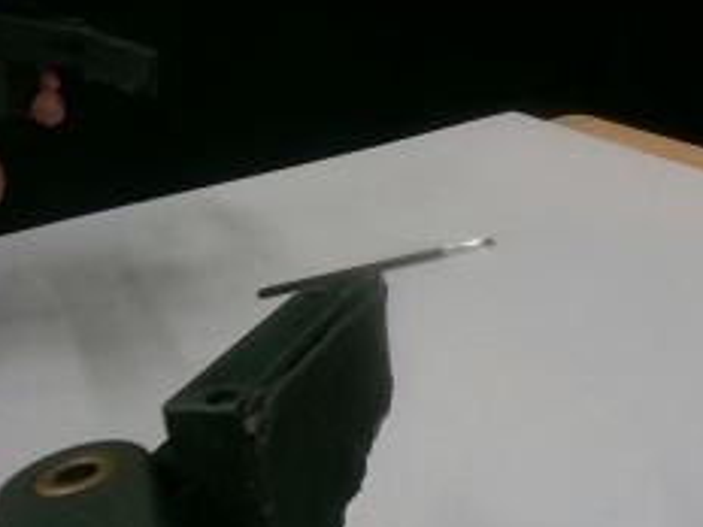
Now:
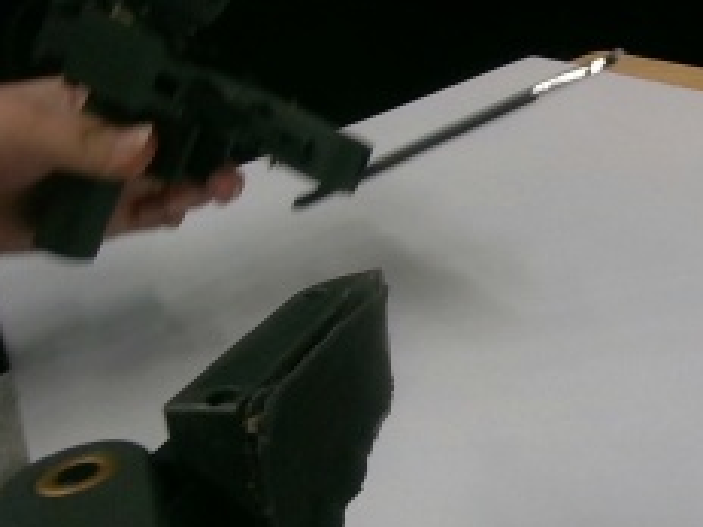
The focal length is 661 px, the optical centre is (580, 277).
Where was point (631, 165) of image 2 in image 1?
[600, 220]
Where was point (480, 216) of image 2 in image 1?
[451, 254]
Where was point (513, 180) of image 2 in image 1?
[486, 223]
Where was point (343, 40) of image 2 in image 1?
[328, 76]
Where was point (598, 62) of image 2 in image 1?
[575, 124]
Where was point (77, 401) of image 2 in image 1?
[24, 396]
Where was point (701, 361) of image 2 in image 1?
[652, 406]
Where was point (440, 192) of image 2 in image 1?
[414, 228]
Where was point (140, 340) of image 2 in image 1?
[98, 342]
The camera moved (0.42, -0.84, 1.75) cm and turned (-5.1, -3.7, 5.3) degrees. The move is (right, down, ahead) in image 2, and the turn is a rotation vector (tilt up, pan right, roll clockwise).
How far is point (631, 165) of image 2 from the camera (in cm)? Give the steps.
Same point in image 1: (600, 220)
Lens distortion: small
Corrected for the turn = (600, 220) rotated by (5.1, 3.7, -5.3) degrees = (635, 156)
Shift in y = 156 - 165 = -9 px, too small to triangulate
Depth ≈ 45.5 cm
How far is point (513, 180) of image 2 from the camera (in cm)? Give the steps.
Same point in image 1: (486, 223)
Lens distortion: small
Corrected for the turn = (486, 223) rotated by (5.1, 3.7, -5.3) degrees = (521, 171)
Shift in y = 171 - 180 = -9 px, too small to triangulate
Depth ≈ 46.2 cm
